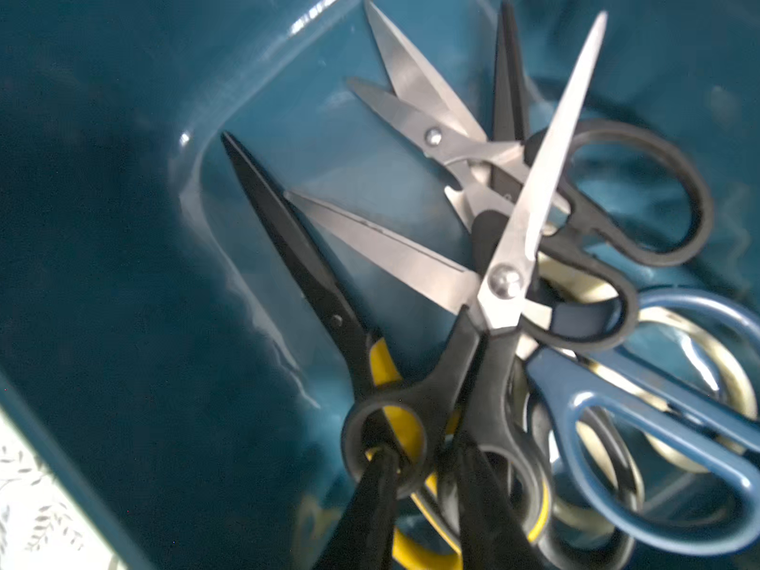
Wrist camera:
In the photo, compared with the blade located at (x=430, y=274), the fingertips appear lower.
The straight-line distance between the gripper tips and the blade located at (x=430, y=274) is 2.1 inches.
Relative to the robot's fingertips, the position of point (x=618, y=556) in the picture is lower.
